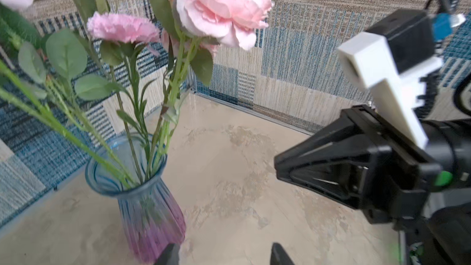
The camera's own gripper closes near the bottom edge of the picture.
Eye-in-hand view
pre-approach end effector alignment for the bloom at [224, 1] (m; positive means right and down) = [-0.001, -0.102]
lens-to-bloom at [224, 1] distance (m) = 0.137
